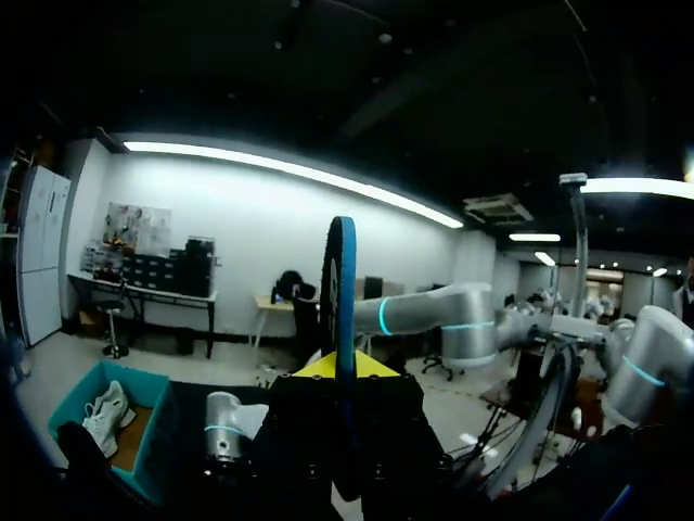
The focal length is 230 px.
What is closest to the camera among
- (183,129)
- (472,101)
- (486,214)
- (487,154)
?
(472,101)

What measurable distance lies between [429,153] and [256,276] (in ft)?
10.70

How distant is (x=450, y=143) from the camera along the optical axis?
282.3 centimetres

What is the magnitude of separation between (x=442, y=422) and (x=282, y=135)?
12.689ft

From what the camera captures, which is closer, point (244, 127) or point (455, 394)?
point (455, 394)

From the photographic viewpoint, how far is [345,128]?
243.8cm

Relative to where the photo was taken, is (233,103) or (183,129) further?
(233,103)

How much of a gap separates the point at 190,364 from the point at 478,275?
17.417 ft

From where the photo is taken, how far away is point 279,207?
3.04m

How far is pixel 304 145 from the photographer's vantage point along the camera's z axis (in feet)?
9.30

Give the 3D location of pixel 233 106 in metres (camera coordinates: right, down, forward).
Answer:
(-1.540, -2.148, 2.247)

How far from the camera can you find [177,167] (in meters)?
2.29

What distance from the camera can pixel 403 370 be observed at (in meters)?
2.71

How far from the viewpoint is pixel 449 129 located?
2.50 m

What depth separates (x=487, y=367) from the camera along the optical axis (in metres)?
2.99

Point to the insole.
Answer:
(342, 282)

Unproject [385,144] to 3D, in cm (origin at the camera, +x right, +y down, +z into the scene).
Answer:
(60.6, -196.3, 330.5)

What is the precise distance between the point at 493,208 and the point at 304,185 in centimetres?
310.5
